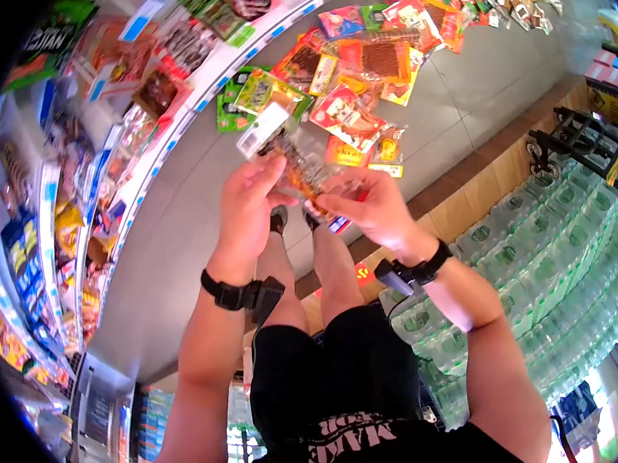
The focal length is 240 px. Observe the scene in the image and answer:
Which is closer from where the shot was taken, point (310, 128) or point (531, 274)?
point (531, 274)

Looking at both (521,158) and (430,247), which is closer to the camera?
(430,247)

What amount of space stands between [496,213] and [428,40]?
913 mm

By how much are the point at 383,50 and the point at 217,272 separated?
0.832 m

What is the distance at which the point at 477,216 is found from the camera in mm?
1002

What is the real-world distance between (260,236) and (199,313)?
13.9 centimetres

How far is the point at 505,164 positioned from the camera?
32.37 inches

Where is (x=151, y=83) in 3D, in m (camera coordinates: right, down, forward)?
(-0.557, -0.488, 0.552)

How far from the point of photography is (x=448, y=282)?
0.293 metres

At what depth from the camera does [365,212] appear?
27.9cm

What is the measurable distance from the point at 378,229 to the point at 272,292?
0.519 feet

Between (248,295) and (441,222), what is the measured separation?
0.994 metres

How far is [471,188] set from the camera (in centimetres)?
89.7

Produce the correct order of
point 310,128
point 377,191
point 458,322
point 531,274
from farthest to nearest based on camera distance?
point 310,128
point 531,274
point 458,322
point 377,191

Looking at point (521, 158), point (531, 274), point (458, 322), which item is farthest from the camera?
point (521, 158)

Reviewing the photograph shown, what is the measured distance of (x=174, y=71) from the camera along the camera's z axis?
530 millimetres

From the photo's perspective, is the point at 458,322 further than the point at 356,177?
Yes

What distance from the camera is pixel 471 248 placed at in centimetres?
96.7

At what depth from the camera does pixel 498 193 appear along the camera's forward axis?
3.061 ft

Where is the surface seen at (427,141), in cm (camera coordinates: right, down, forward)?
(51.7, -40.2, 90.5)

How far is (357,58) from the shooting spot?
2.187 feet

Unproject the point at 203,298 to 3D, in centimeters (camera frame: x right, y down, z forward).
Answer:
(-14.3, 8.8, 28.5)

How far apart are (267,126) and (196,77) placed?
63.1 centimetres
